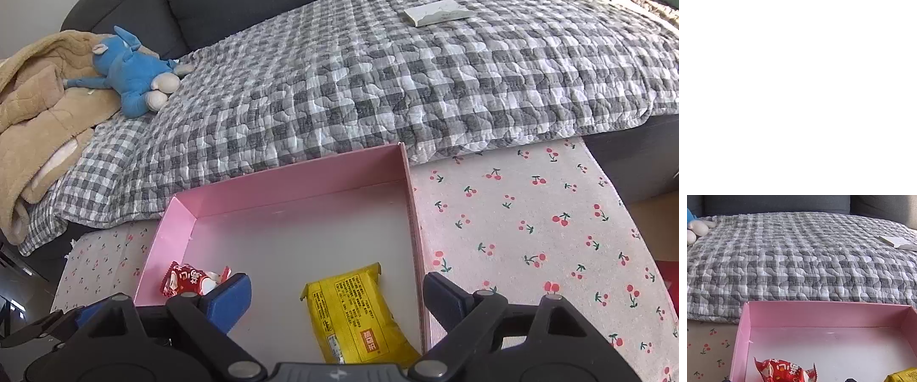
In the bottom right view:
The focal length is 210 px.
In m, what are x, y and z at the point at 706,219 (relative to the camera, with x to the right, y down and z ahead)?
(-0.317, -0.251, 0.634)

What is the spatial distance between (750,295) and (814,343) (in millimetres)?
119

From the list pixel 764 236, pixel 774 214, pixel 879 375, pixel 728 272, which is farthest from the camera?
pixel 774 214

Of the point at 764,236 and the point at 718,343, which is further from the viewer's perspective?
the point at 764,236

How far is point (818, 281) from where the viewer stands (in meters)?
0.32

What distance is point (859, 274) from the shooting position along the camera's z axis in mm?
334

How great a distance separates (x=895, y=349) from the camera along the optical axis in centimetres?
26.9

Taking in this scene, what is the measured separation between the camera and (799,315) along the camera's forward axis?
282 mm

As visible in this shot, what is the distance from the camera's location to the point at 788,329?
0.29 m

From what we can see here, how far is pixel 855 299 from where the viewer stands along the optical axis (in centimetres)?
31.5

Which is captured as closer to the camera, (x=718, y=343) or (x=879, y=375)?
(x=879, y=375)

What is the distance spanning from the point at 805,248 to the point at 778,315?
16.0cm

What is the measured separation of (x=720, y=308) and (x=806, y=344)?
0.450ft

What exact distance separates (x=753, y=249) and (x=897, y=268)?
267mm

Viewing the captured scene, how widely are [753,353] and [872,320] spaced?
0.18 m

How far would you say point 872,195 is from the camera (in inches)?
29.34

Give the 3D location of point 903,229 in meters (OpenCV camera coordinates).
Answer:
(0.363, -0.227, 0.667)

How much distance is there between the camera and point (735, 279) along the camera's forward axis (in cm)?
31.4

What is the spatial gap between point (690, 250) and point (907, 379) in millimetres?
468

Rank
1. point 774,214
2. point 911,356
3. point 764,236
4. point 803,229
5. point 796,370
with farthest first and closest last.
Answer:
point 774,214, point 803,229, point 764,236, point 911,356, point 796,370

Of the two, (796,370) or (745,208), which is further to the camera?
(745,208)

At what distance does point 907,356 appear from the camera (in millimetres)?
259

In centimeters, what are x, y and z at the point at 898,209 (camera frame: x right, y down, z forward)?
(39.6, -34.3, 74.9)
